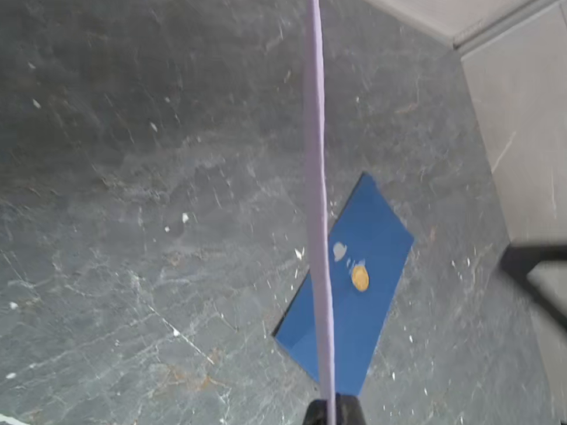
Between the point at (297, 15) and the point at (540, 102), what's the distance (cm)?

Roughly 52.3 cm

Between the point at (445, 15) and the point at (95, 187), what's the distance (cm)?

Roughly 67.6 cm

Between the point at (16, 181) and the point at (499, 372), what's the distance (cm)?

Roughly 59.9 cm

